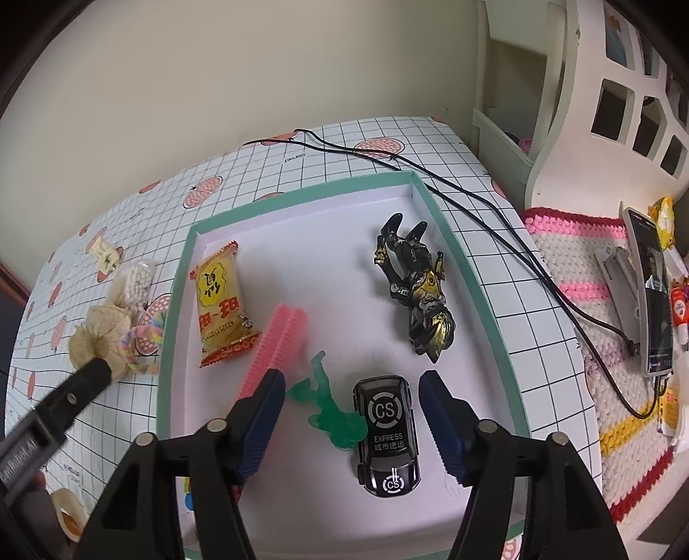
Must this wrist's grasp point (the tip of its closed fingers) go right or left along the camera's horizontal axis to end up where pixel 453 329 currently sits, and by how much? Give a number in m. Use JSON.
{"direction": "right", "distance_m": 0.061}

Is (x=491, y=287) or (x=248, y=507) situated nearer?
(x=248, y=507)

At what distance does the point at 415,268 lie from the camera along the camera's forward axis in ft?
0.549

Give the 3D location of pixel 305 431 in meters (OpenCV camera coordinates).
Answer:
(-0.028, 0.082, 0.153)

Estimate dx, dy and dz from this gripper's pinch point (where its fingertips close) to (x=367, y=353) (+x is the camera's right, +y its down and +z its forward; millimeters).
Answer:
(11, -3, 45)

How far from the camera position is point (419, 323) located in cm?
14.9

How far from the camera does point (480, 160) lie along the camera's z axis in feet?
1.378

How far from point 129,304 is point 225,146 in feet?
1.205

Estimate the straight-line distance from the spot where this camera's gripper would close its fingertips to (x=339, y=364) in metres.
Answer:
0.044

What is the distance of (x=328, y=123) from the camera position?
40.2 cm

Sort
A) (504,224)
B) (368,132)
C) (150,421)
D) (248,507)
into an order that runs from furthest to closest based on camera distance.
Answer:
(368,132)
(504,224)
(150,421)
(248,507)

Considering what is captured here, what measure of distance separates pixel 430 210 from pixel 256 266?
16.0cm

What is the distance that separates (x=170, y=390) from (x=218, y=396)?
4.1cm

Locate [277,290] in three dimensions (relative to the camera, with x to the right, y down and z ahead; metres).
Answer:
(-0.058, -0.010, 0.209)

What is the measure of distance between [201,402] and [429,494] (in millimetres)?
173

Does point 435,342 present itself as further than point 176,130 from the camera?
No

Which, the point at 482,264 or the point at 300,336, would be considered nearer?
the point at 300,336

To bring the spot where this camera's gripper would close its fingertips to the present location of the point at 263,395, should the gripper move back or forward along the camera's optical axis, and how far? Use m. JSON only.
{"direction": "back", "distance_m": 0.038}

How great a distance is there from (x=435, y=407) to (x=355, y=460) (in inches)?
3.17

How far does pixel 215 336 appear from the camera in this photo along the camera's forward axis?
0.170 metres

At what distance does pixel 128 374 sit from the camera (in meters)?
0.191

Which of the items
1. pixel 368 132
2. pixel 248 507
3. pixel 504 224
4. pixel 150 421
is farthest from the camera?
pixel 368 132

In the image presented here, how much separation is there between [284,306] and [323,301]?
35mm

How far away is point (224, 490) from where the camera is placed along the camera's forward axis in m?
0.048

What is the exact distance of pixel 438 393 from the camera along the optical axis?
92 millimetres

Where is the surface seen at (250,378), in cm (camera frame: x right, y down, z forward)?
(-6.0, 4.6, 14.9)

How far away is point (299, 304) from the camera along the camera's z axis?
200 millimetres
